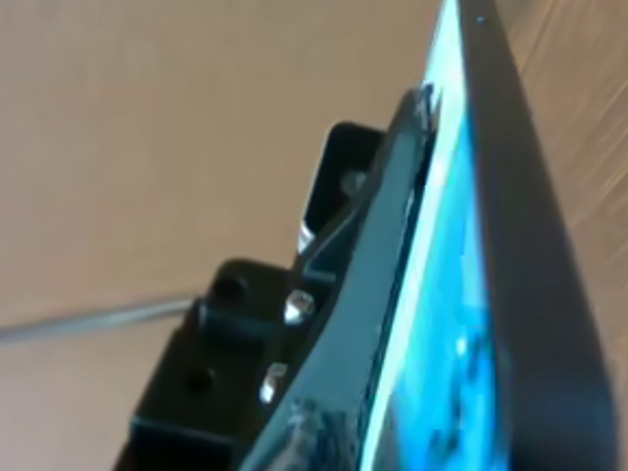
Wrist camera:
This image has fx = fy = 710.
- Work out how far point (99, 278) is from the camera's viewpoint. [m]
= 0.728
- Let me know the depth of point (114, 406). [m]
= 0.817
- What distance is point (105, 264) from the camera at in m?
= 0.710
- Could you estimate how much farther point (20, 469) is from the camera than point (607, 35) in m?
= 0.357
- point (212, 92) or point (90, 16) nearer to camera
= point (90, 16)
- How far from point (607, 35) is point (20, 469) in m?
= 0.689
